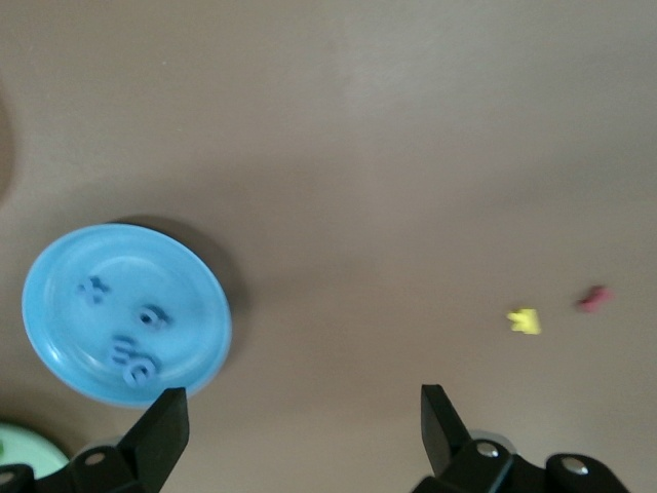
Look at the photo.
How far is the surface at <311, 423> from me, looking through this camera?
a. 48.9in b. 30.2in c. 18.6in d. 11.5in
c.
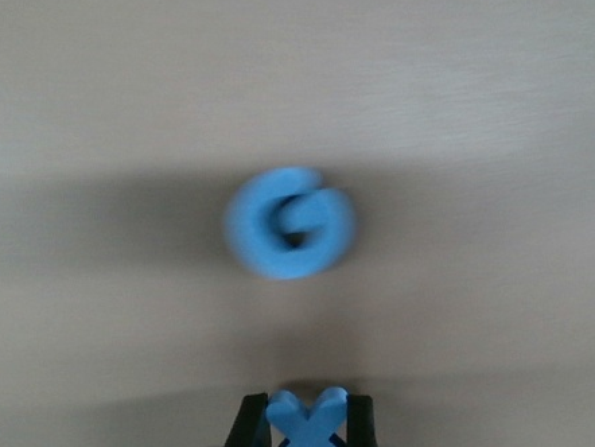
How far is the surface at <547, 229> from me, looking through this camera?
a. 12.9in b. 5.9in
b.
